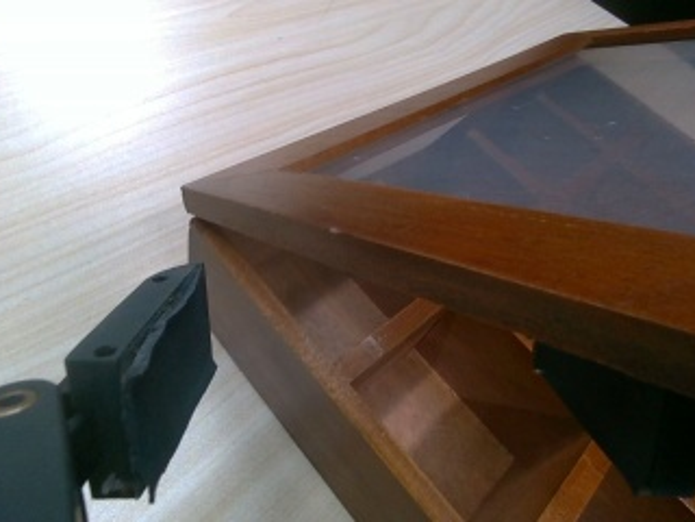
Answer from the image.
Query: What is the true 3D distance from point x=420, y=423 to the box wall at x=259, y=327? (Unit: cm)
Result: Approx. 8.2 cm
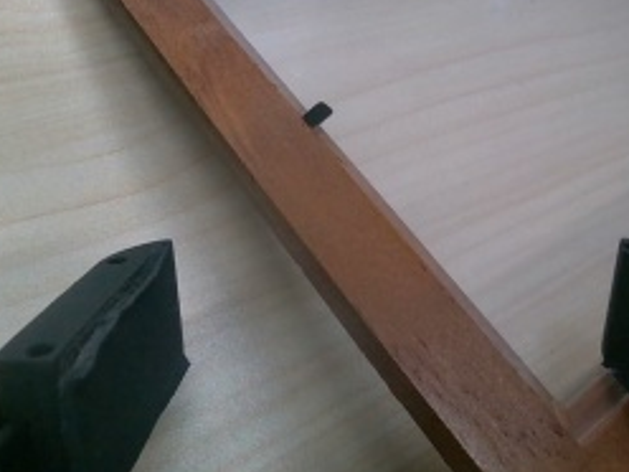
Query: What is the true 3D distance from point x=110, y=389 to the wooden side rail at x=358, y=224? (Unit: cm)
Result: Approx. 4.6 cm
